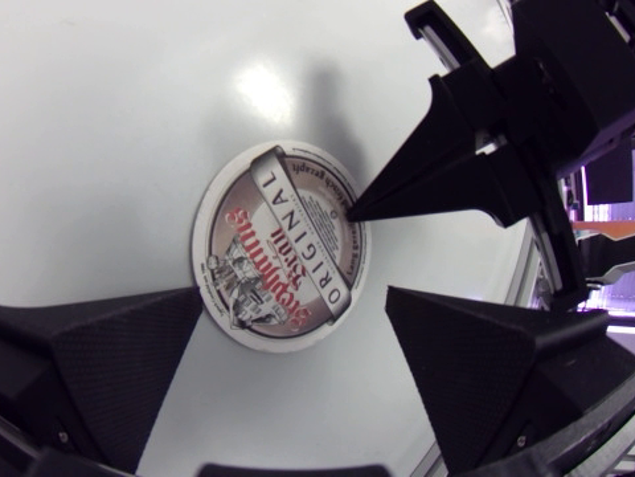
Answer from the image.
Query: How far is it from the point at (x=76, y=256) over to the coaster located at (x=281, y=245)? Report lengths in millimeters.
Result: 87
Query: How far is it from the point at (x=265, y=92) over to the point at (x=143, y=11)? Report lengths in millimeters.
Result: 73
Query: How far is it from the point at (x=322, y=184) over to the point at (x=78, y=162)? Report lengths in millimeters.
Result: 111
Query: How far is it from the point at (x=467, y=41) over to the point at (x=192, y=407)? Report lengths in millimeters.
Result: 213
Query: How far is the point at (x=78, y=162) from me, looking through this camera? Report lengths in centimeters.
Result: 8.2
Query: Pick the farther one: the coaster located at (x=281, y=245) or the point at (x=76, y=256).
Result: coaster located at (x=281, y=245)
